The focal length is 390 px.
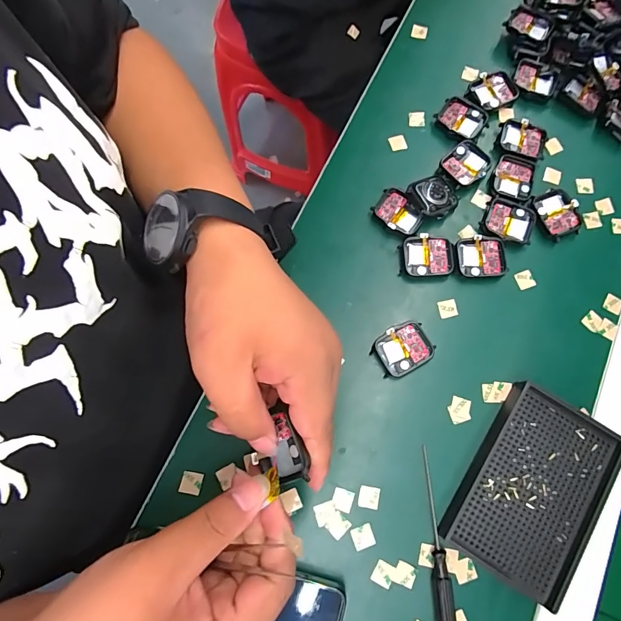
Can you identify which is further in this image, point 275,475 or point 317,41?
point 317,41

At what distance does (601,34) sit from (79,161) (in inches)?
18.61

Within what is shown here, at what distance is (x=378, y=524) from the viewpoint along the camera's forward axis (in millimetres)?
286

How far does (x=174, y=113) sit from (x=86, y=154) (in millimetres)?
90

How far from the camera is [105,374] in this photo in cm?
26.2

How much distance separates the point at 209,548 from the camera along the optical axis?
192mm

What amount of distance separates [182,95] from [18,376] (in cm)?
22.0

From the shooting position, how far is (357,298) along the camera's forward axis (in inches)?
13.41

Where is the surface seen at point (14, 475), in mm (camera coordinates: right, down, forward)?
(-150, 86, 217)

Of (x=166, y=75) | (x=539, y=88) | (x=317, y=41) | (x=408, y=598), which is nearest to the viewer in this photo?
(x=408, y=598)

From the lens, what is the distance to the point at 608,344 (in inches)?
12.32

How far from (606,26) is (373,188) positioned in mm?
291

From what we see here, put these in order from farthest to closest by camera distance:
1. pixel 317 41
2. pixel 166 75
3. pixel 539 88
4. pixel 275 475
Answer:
pixel 317 41, pixel 539 88, pixel 166 75, pixel 275 475

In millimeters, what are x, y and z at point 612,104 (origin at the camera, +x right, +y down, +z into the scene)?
(297, -200, 360)

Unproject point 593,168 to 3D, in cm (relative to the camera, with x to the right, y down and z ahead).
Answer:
(28.0, -13.8, 36.1)

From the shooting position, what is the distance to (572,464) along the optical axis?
274 mm

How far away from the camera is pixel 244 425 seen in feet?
0.69

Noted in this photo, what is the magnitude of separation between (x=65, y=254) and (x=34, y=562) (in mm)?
183

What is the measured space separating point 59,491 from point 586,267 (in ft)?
1.41

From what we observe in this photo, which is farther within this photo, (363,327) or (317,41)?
(317,41)

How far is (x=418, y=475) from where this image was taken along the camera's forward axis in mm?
293

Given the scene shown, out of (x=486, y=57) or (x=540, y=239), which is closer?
(x=540, y=239)

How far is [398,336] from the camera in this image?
1.047 feet
